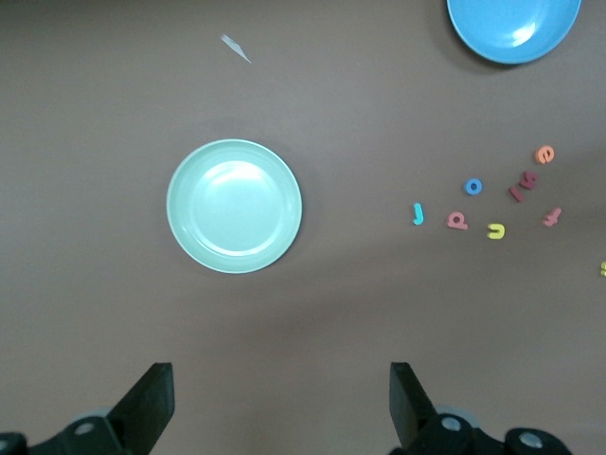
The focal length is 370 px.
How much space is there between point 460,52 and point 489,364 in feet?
1.65

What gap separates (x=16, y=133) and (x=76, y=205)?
0.434ft

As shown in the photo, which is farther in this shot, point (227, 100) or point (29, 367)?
point (29, 367)

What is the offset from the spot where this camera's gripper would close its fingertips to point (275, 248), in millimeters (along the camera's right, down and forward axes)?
(-36, -36, 393)

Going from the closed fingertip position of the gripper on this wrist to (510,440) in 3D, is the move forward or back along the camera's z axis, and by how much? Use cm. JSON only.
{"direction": "back", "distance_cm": 6.7}

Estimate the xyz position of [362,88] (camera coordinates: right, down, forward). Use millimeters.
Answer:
(85, -216, 552)

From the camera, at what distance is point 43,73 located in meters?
0.53

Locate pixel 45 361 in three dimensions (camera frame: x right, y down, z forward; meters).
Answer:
(-0.416, 0.207, 0.581)

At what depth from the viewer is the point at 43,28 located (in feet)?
1.72

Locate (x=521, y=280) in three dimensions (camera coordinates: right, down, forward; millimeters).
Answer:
(354, 80, 599)

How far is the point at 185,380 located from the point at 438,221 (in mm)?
483

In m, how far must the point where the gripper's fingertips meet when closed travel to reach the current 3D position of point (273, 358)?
0.46

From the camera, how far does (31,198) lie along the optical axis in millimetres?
550

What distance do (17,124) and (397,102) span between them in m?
0.57

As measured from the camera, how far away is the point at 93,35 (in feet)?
1.73

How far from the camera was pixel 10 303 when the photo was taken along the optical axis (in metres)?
0.57

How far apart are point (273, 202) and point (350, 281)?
0.574ft

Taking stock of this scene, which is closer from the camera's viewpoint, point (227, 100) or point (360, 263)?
point (227, 100)

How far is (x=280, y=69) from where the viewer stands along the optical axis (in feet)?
1.78

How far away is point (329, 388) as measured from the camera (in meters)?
0.61

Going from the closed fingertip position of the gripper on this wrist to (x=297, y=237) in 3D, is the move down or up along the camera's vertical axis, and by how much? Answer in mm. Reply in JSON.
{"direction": "up", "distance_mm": 53}

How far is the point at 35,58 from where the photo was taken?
0.53 m

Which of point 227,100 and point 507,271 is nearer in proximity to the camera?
point 227,100

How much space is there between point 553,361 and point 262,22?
72.1cm

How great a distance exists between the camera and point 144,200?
558 mm
